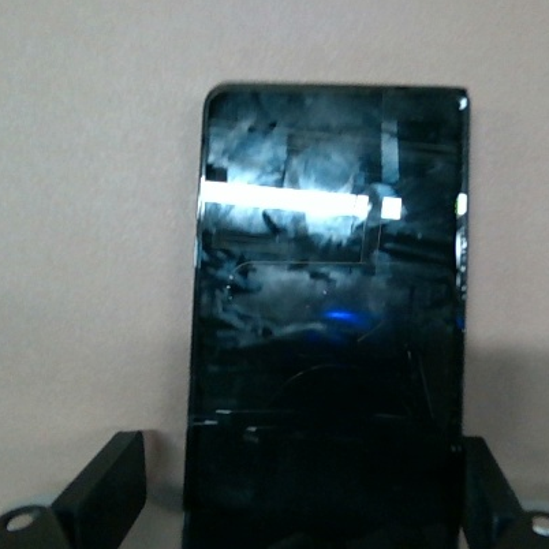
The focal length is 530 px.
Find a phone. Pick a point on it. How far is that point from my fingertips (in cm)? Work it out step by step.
Where the fingertips would meet: pixel (304, 448), depth ~ 16.4 cm
Phone: pixel (325, 411), depth ~ 13.3 cm
Forward = object depth - fingertip depth = 13.3 - 16.4 = -3.1 cm
Right of the fingertips ~ 0.7 cm
Down from the fingertips ~ -2.0 cm
Total distance = sqrt(forward**2 + right**2 + down**2) = sqrt((-3.1)**2 + 0.7**2 + (-2.0)**2) = 3.8 cm
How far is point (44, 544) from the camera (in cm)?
9.9
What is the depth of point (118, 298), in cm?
14.9
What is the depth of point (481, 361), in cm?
14.7
